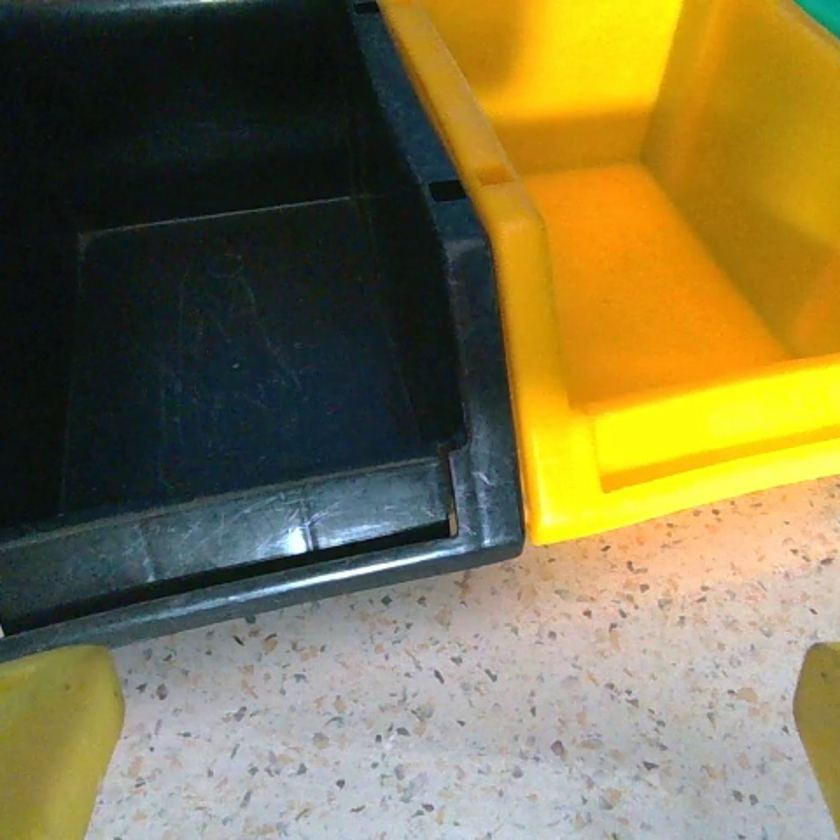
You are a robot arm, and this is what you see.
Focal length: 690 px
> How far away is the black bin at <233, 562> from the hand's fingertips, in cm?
Approximately 6.2 cm
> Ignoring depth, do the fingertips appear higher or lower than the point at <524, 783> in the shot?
Higher
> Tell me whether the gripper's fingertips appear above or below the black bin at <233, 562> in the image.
Below
